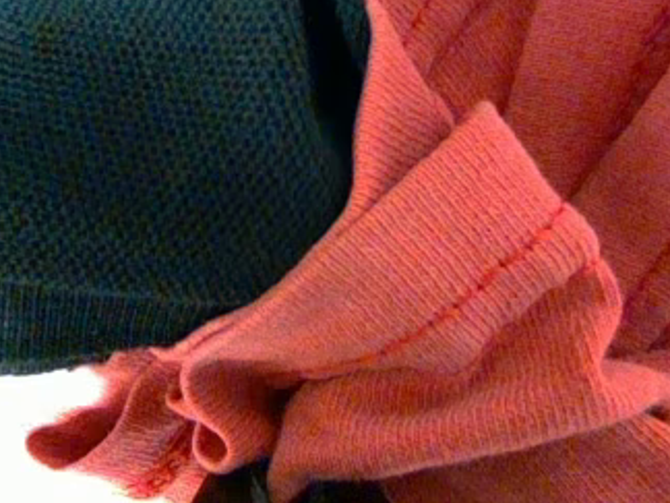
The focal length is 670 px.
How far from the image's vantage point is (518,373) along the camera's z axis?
0.080 metres

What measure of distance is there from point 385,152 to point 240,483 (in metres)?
0.041

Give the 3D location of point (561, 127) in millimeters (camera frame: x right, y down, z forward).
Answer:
(29, -16, 89)

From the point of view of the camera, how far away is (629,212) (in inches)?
3.49

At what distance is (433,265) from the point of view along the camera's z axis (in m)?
0.079

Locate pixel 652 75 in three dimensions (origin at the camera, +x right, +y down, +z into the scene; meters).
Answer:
(0.040, -0.022, 0.086)

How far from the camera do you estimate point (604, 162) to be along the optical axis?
0.088 metres

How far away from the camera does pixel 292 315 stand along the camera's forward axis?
81 millimetres

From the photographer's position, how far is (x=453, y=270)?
3.09 inches

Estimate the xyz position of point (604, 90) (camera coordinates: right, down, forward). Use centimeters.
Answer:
(3.4, -2.1, 8.7)

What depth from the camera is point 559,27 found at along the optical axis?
85mm

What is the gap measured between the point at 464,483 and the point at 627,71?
5.6 cm

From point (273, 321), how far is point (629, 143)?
0.050 m

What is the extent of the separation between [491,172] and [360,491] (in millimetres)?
38

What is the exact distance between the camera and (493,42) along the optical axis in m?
0.089

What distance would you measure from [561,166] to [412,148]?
22mm

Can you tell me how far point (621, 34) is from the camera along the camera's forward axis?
3.32 inches
